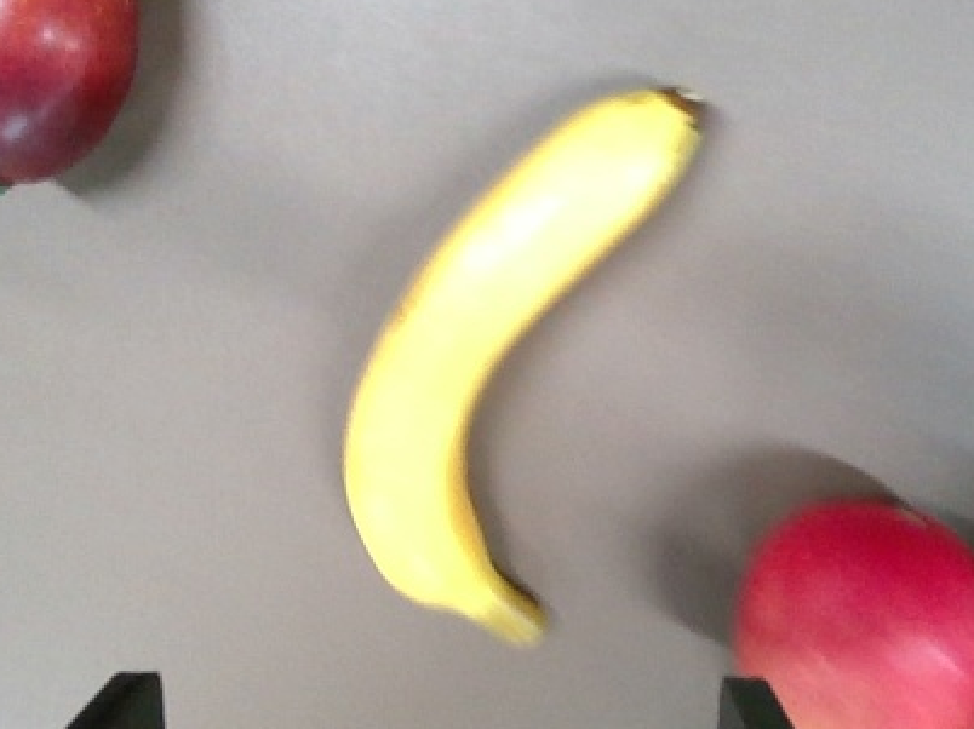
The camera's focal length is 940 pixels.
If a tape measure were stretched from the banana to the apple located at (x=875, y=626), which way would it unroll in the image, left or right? right
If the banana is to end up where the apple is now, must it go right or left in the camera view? right
